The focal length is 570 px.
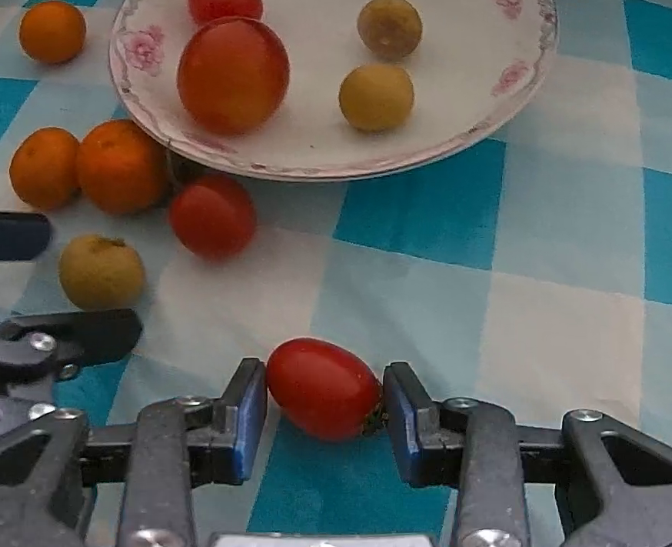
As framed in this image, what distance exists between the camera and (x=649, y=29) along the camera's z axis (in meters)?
0.229

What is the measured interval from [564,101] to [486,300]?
0.315 feet

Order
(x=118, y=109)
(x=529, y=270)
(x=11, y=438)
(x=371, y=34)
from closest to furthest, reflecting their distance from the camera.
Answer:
1. (x=11, y=438)
2. (x=529, y=270)
3. (x=371, y=34)
4. (x=118, y=109)

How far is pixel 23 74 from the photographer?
24.7cm

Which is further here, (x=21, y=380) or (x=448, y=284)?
(x=448, y=284)

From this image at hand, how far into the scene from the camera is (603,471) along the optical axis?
0.071m

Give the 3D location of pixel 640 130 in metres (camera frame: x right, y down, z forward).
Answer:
(0.125, -0.057, 0.205)

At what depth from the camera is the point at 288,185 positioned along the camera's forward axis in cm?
20.6

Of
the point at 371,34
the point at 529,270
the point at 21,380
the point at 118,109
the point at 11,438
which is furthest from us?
the point at 118,109

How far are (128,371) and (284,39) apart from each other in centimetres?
14.9

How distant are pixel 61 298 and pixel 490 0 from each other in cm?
21.3

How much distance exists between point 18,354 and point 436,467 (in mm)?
96

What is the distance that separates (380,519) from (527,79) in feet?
0.487

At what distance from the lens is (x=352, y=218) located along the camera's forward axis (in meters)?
0.198

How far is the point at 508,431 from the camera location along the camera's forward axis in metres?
0.088

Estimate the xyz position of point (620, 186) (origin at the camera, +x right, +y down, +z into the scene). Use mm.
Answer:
(108, -31, 195)

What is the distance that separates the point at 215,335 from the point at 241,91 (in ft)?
0.270

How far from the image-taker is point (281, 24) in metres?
0.234

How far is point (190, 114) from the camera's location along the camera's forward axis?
0.658ft

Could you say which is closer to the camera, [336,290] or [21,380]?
[21,380]

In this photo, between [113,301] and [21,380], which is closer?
[21,380]

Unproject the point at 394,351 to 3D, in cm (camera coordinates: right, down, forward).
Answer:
(1.8, 2.4, 17.7)

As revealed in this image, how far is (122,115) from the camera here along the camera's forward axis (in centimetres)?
22.9
